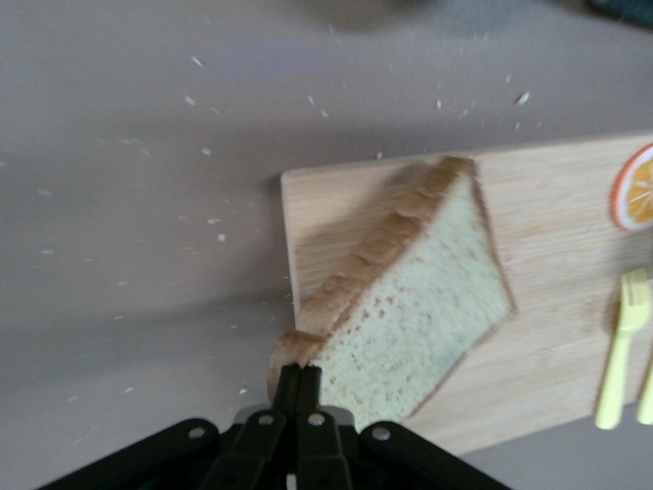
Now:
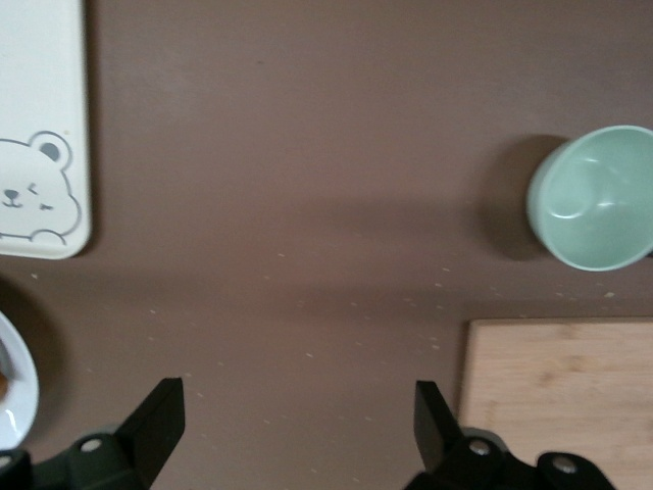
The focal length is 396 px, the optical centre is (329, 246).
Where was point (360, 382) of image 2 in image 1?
[86, 327]
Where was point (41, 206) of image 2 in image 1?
out of view
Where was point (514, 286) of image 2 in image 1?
[353, 91]
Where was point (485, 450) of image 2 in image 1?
on the gripper
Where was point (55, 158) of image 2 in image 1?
out of view
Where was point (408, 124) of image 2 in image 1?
out of view
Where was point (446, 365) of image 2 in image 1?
[252, 270]
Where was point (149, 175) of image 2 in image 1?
out of view
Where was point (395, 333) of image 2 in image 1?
[126, 218]
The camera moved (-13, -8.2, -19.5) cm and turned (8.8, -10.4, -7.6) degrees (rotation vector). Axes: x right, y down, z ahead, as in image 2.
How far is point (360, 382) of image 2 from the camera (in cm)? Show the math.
In image 1: (86, 327)
Lens distortion: small
With the camera's turn undone = (86, 327) rotated by (-8.8, 10.4, 7.6) degrees = (158, 355)
Shift in x = 158 - 360 = -202 px
Pixels from centre = 158 - 329 = -171 px
Depth = (focal length * move right - pixels from centre * move ahead) / shift = (396 * (-13) - (-171) * (-19.5)) / (-202) = (-5148 - 3334.5) / (-202) = -8482.5 / (-202) = 42.0 cm
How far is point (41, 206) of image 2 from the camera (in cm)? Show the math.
In image 1: out of view, so can't triangulate
Depth: about 35.1 cm
